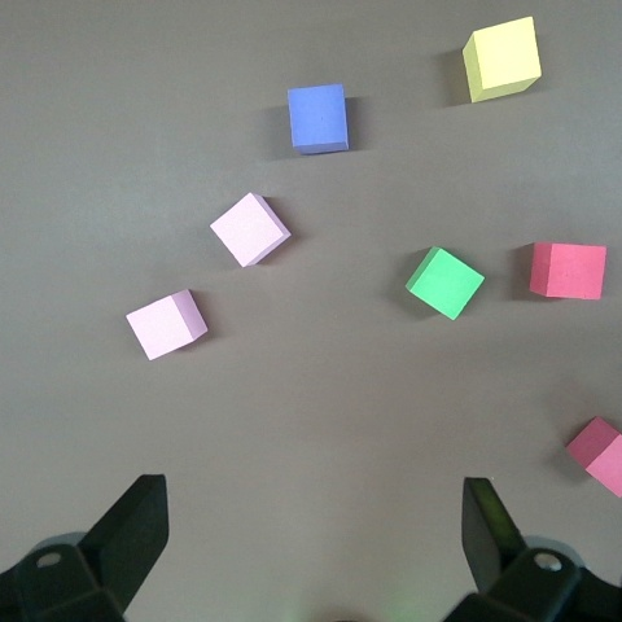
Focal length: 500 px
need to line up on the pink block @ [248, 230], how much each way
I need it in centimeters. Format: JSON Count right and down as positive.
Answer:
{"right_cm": -10.0, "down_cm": -12.4}
